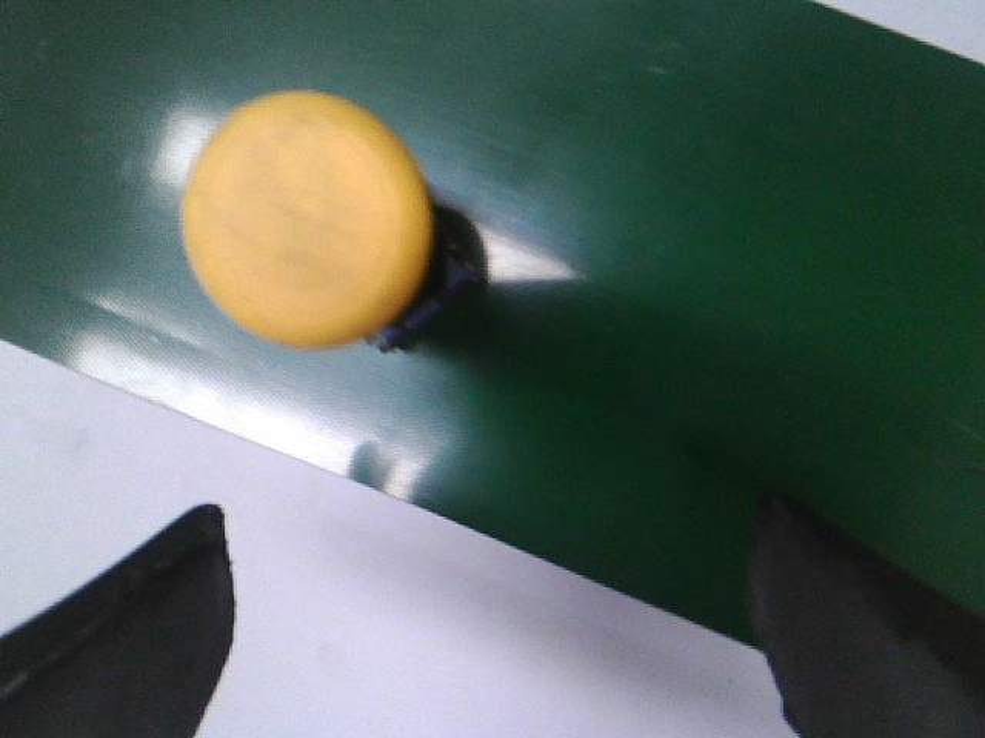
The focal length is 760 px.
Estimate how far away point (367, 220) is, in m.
0.110
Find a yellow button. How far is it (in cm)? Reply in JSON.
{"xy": [305, 208], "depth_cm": 11.1}
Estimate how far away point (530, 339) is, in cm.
18.7
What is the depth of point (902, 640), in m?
0.077
